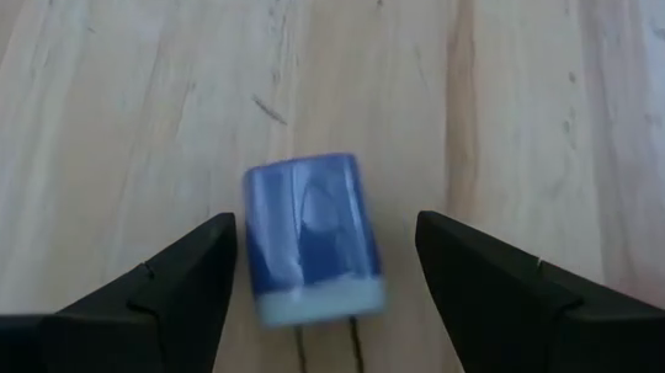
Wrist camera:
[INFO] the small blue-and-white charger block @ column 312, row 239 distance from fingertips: 2.5 centimetres.
